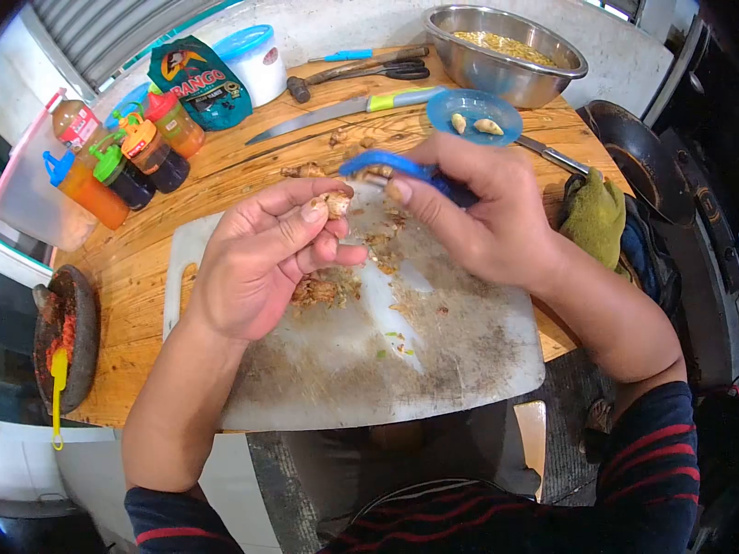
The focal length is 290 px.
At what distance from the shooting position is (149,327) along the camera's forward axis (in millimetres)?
272

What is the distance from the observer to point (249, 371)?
0.795 ft

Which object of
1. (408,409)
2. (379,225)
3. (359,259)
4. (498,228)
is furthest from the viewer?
(379,225)

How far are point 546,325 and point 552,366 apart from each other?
3.260 feet

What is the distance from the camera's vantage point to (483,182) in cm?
13.5

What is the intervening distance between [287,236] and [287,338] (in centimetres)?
12.5

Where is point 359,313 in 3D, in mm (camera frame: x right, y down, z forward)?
(-9, 32, 253)

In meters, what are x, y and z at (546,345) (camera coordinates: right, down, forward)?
(0.176, 0.067, 0.236)

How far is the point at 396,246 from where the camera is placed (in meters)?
0.270

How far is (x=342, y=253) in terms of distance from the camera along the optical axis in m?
0.182

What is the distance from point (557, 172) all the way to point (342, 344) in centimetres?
34.2

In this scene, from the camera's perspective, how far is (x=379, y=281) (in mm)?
262

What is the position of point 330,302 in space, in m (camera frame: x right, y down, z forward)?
(-0.035, 0.023, 0.256)

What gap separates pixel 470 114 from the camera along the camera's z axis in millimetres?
335

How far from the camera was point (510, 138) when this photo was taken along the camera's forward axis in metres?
0.301

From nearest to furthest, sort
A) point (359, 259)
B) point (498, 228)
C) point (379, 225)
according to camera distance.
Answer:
point (498, 228) < point (359, 259) < point (379, 225)

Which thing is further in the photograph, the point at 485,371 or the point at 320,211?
the point at 485,371

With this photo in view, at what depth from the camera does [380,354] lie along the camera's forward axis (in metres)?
0.239

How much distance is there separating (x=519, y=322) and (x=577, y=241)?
111 mm

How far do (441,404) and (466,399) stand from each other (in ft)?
0.073

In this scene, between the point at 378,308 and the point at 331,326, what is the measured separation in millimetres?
45

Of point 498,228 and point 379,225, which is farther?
point 379,225
